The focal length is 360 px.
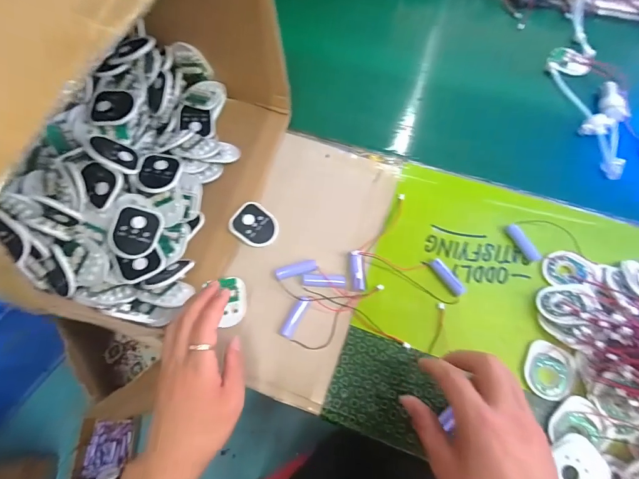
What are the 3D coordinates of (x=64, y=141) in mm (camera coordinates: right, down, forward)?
(-303, -117, 426)

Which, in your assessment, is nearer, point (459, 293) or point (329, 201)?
point (459, 293)

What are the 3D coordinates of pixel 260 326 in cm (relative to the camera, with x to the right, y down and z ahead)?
(-6.9, 10.3, 42.1)

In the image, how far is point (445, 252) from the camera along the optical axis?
0.448 m

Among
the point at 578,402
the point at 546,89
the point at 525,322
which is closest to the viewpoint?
the point at 578,402

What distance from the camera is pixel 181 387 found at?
0.305 m

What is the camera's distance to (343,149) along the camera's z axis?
0.516 metres

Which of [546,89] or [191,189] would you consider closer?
[191,189]

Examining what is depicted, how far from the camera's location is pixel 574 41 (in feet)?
2.033

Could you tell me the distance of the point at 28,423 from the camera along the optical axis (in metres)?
1.132

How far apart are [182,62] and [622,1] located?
777mm

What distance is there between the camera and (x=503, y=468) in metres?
0.246

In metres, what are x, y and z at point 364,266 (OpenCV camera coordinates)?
(0.055, 0.033, 0.443)

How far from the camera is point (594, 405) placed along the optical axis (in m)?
0.362

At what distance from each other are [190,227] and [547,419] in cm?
45.2

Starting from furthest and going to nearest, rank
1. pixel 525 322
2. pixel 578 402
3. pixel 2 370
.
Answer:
pixel 2 370 > pixel 525 322 > pixel 578 402

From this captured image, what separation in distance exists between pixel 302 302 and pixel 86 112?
338 millimetres

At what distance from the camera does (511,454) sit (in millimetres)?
249

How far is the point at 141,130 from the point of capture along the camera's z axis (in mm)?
473

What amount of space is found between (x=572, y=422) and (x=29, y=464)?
123.6cm

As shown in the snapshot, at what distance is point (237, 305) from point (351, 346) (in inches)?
5.63

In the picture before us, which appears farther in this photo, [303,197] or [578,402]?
[303,197]

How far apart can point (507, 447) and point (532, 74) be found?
0.647 m
